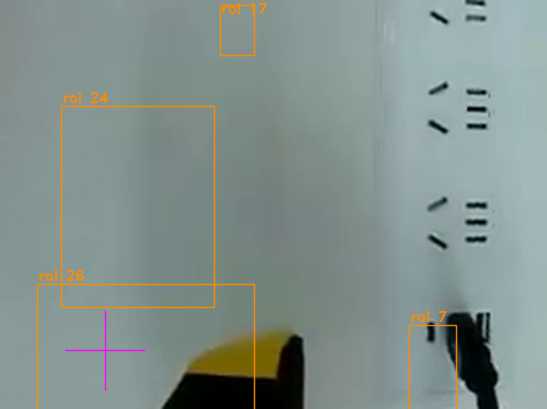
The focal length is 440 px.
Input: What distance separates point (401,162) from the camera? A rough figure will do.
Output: 16 cm.
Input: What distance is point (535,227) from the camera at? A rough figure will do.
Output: 15 cm.
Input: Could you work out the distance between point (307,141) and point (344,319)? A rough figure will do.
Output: 7 cm.
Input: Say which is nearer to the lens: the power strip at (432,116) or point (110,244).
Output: The power strip at (432,116).
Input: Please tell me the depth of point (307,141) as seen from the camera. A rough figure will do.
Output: 16 cm.
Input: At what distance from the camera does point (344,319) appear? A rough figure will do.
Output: 17 cm.
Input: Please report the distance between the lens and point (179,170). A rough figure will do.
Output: 18 cm.
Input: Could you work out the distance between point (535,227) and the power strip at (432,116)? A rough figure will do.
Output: 6 cm.
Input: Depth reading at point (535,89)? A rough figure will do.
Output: 14 cm.
